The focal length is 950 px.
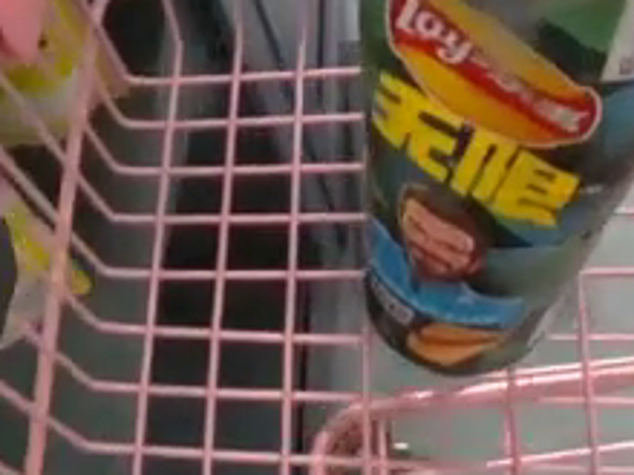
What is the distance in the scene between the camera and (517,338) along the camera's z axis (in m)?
0.289

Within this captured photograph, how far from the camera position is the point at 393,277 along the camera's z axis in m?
0.276

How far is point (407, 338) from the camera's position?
0.303 metres

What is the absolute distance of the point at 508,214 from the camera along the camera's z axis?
0.214m

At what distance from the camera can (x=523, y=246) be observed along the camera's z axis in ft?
0.749

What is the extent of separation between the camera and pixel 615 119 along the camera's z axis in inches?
7.07

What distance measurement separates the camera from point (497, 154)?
194mm

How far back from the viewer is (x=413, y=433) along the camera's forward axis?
2.925 feet
